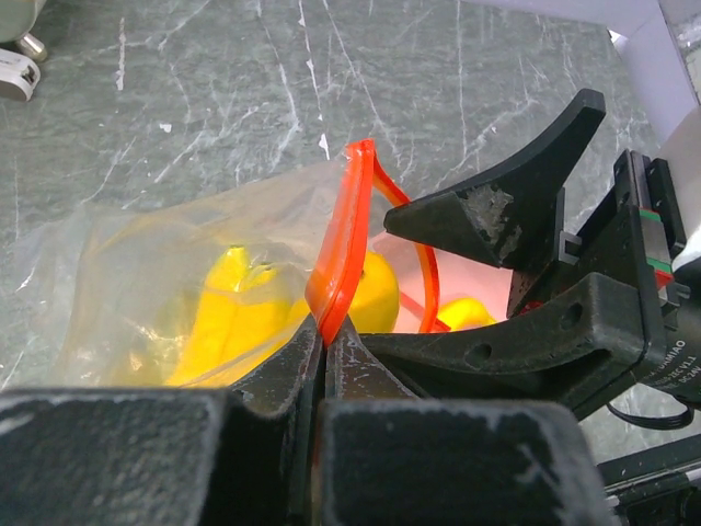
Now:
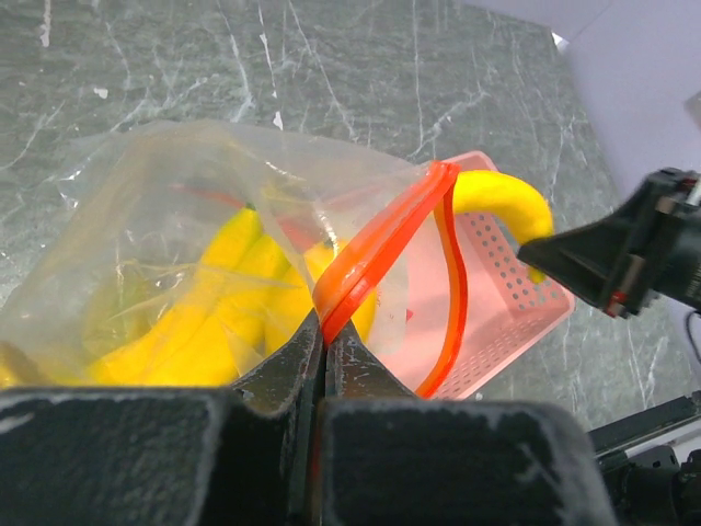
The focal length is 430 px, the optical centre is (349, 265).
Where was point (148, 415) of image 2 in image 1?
on the gripper
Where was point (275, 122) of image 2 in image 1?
[321, 144]
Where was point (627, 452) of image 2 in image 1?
[688, 474]
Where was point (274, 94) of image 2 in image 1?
[320, 117]
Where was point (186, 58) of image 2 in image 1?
[239, 89]
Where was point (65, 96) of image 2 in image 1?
[136, 133]
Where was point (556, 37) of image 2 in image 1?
[614, 34]
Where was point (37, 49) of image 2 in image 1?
[113, 93]
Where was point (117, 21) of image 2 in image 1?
[179, 61]
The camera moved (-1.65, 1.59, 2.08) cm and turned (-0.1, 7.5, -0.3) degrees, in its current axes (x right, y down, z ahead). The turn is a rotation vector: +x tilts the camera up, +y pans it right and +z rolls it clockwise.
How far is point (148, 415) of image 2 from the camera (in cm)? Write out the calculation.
Same point in image 1: it moves with the camera, so can't triangulate
Depth by eye ≈ 3.2 cm
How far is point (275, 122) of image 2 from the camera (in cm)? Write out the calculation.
Same point in image 1: (321, 144)
Lens distortion: small
With the camera's turn undone = (321, 144) rotated by (0.1, -7.5, 0.3) degrees = (264, 141)
Shift in y = 141 − 122 = 19 px
Pixels from centre = 141 − 265 = -124 px
Depth = (focal length × move down − pixels from centre × move ahead) ÷ shift = (430 × 1.59 − (-124) × 2.08) ÷ 19 = (683.7 − (-257.92)) ÷ 19 = 941.62 ÷ 19 = 49.6 cm
